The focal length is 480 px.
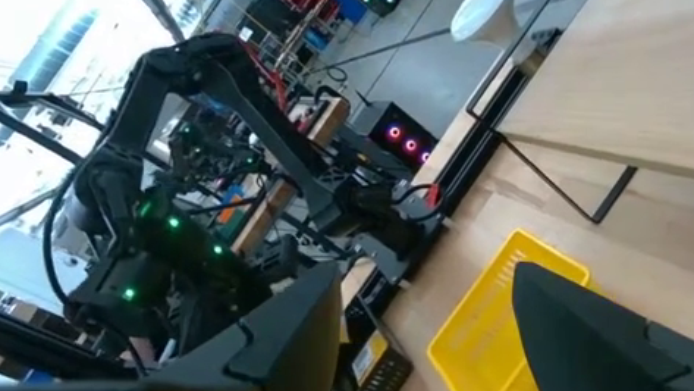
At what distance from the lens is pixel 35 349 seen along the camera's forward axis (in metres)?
0.590

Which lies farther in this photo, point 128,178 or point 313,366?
point 128,178

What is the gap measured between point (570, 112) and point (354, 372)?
466mm

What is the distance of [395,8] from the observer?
536.4 centimetres

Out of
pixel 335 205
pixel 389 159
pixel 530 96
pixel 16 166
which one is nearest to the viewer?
pixel 530 96

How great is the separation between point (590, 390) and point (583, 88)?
305 millimetres

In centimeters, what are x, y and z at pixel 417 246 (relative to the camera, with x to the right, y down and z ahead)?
(10.1, 7.1, 66.9)

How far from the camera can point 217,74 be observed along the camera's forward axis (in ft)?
1.994

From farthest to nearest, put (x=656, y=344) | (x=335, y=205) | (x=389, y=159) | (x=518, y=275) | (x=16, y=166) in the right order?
(x=16, y=166)
(x=389, y=159)
(x=335, y=205)
(x=518, y=275)
(x=656, y=344)

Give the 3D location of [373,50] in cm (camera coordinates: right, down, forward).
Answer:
(28.7, -150.4, 497.4)

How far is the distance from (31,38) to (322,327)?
4.847 meters

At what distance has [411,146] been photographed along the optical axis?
2.461m

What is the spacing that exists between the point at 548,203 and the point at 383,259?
0.280 metres

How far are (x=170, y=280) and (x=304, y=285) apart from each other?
43.2 cm

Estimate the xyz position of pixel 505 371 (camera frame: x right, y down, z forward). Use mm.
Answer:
(149, 165, 434)

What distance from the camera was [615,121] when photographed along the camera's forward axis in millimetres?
279

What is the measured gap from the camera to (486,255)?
0.557 m

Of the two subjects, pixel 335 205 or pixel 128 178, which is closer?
pixel 128 178

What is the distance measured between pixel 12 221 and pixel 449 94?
357.5 cm

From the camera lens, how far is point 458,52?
3322 mm

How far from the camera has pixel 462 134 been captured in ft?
2.547

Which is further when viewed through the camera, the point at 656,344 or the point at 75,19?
the point at 75,19

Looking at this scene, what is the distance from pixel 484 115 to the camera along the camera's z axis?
71.5 centimetres
